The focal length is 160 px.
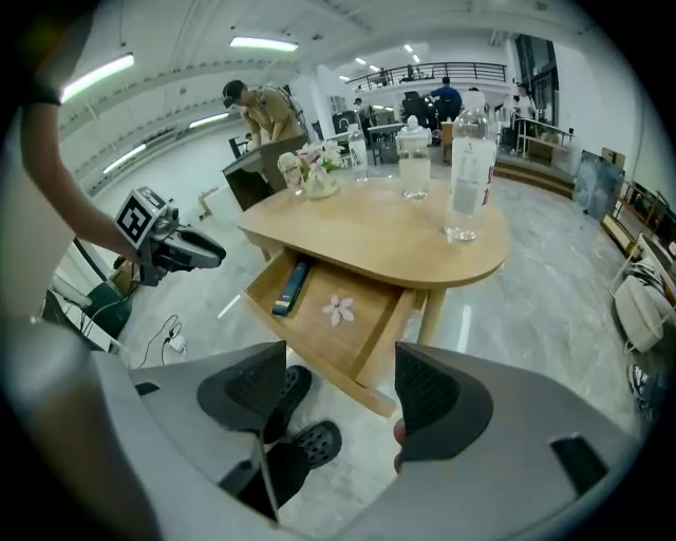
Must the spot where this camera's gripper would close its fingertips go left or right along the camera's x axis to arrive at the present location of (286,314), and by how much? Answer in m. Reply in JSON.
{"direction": "left", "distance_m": 0.106}

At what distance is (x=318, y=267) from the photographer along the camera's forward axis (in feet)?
1.379

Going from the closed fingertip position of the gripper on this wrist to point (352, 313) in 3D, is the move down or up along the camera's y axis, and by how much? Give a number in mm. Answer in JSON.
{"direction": "down", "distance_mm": 38}

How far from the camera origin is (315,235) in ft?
1.138

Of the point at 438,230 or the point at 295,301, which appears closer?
the point at 438,230

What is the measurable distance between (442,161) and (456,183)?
3302mm

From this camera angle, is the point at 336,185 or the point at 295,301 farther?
the point at 336,185

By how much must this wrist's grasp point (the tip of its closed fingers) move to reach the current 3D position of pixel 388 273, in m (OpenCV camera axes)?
(0.078, -0.044, 0.111)

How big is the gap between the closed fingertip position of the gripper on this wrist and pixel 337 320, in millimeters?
202

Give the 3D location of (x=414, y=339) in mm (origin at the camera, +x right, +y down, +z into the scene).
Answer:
(290, 276, 538)

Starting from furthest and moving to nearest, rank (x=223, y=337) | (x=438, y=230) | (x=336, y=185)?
(x=223, y=337) > (x=336, y=185) > (x=438, y=230)

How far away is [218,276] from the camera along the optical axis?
1.211 metres

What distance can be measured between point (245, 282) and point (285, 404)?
0.855 metres

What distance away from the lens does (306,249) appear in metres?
0.312

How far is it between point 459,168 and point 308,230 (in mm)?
315

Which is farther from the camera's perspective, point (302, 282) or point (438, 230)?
point (302, 282)

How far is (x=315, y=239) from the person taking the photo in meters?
0.332

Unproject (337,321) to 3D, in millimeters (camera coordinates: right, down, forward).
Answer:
(0, 107, 301)

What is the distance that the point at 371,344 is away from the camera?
0.833 feet

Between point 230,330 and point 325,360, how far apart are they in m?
0.771

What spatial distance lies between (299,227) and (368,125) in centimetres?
446.3

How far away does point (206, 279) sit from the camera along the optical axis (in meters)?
1.223

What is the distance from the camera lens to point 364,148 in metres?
0.520

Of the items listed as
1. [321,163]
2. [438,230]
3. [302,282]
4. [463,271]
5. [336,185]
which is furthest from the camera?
[336,185]

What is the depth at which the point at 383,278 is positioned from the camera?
22.1 centimetres

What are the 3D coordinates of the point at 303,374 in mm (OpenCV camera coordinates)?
(-117, 373, 485)

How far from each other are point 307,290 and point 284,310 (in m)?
0.073
